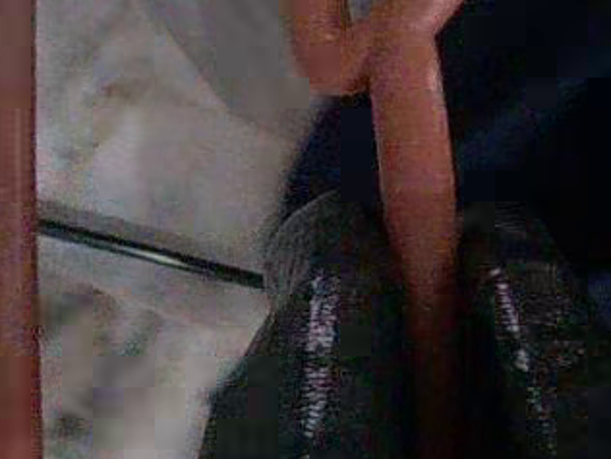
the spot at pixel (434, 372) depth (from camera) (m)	0.077
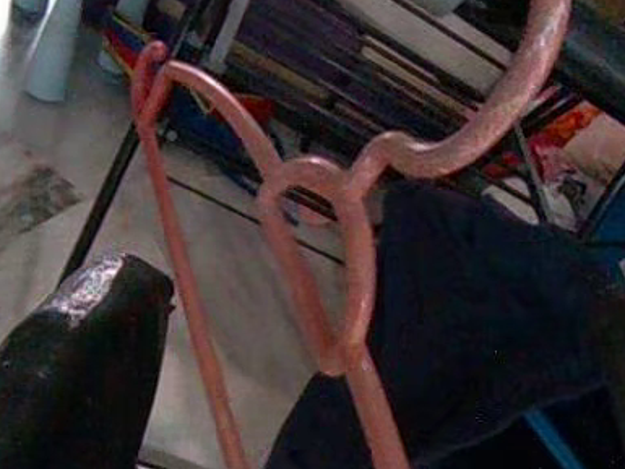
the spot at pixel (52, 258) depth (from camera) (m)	1.044
